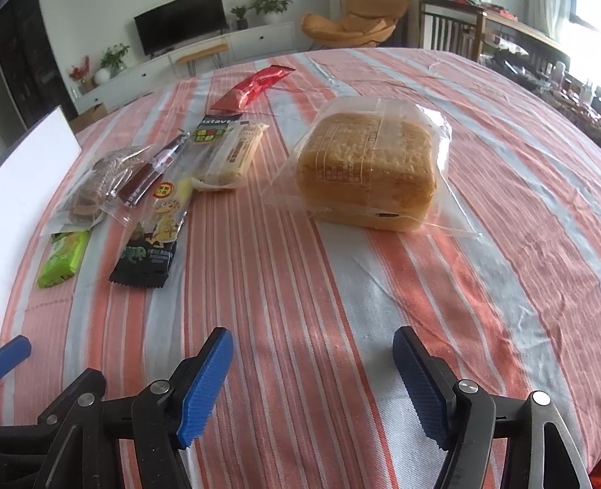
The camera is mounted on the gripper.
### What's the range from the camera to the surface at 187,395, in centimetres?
6.9 centimetres

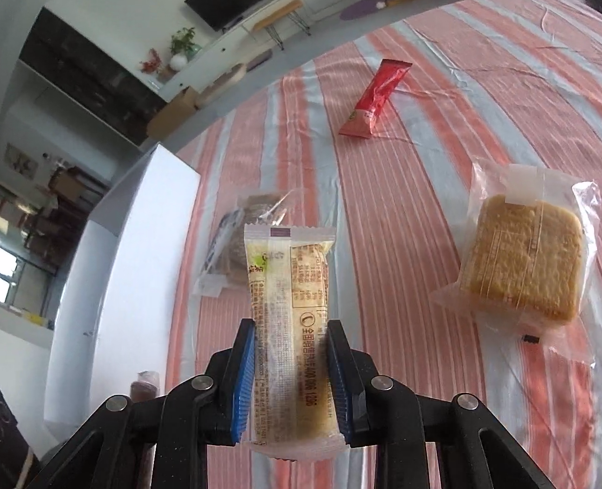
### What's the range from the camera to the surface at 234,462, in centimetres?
19.8 centimetres

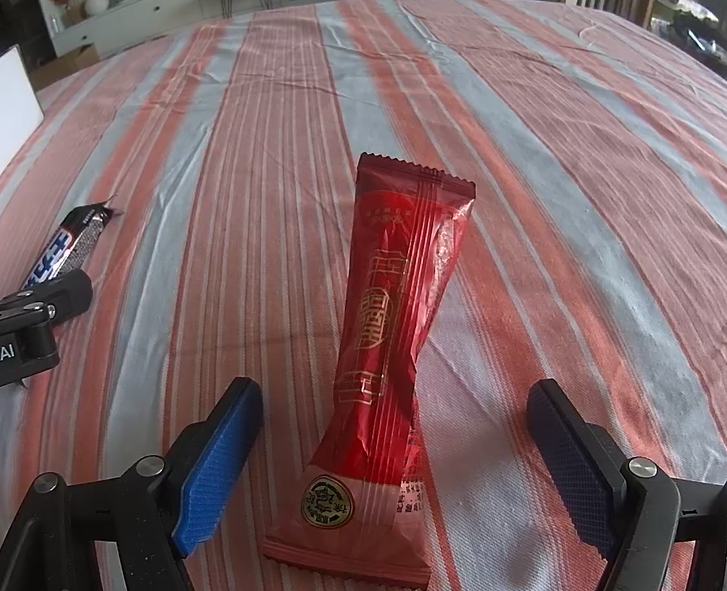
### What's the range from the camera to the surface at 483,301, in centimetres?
13.9 centimetres

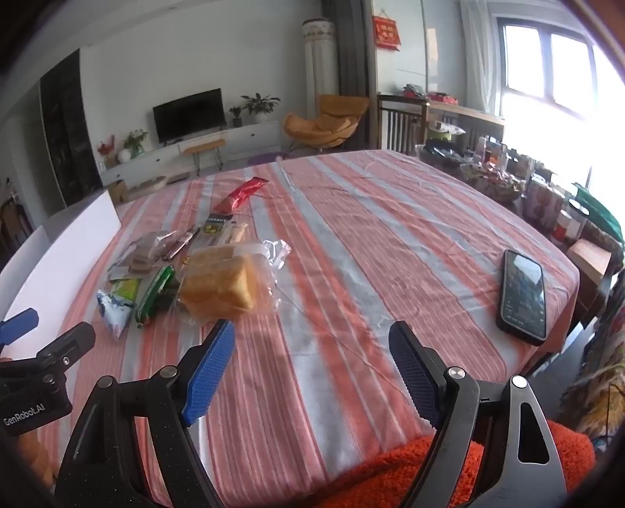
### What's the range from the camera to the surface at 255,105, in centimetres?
236.0 centimetres

